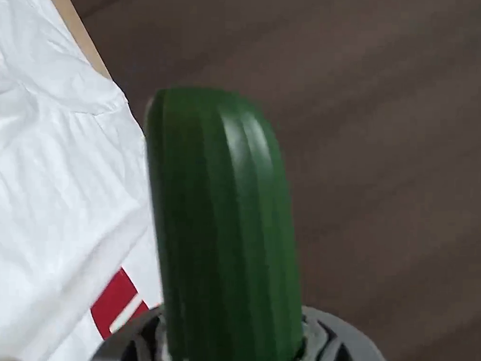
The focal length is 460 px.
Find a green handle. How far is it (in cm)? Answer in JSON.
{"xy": [226, 261], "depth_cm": 8.9}
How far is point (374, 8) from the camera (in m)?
0.99
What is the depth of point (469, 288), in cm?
106.6
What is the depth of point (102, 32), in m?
0.98
